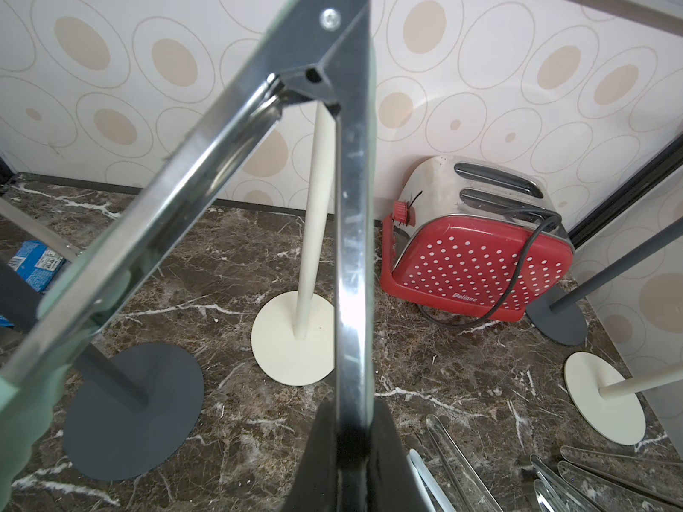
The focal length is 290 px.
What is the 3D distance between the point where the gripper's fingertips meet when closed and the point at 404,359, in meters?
0.381

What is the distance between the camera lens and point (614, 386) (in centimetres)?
45.8

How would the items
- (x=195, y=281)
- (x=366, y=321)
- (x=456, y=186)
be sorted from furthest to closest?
(x=195, y=281) → (x=456, y=186) → (x=366, y=321)

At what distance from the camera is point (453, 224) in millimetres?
380

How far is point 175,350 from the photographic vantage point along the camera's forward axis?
38.8cm

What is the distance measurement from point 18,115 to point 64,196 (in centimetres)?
12.2

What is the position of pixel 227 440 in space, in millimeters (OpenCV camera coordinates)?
(-136, 206, 347)

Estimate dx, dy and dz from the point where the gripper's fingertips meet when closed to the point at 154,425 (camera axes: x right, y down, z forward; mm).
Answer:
(-219, 133, 243)

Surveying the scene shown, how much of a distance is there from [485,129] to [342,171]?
0.536 m

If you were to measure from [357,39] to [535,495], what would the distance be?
0.530 metres

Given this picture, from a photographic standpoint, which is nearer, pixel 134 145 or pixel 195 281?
pixel 195 281

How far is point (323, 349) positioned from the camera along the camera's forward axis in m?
0.429

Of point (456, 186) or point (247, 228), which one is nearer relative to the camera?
point (456, 186)

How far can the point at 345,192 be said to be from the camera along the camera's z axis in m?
0.074

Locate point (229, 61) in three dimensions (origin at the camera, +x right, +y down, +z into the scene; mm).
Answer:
(-160, -261, 414)

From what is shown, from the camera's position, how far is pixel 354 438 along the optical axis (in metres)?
0.075

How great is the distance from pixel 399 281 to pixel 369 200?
418mm

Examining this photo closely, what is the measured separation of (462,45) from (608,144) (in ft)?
1.193

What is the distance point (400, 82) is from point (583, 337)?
56.0cm

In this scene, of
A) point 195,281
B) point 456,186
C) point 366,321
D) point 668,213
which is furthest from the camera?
point 668,213

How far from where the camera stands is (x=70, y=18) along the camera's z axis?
0.372m

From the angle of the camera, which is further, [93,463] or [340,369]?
[93,463]

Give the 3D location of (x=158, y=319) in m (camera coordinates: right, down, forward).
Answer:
(-0.257, 0.084, 0.412)

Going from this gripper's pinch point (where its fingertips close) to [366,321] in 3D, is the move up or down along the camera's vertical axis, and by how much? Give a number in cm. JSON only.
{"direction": "up", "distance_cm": 3.4}

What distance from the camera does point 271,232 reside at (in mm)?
542

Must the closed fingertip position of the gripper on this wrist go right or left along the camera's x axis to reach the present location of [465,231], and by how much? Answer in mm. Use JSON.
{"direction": "right", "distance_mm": 163}

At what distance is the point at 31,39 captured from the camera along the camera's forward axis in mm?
388
